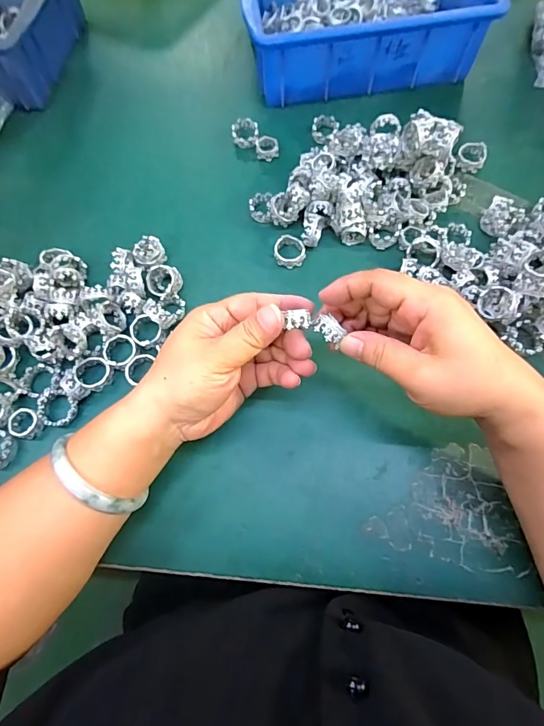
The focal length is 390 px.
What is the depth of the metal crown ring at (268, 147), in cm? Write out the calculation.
Edge pixels: (267, 135), (267, 162)
Real size ≈ 2.7 cm
Size in the image = 162 − 135 = 27 px
Depth = focal length × real size ÷ size in the image = 390 × 2.7 ÷ 27 = 39.0 cm
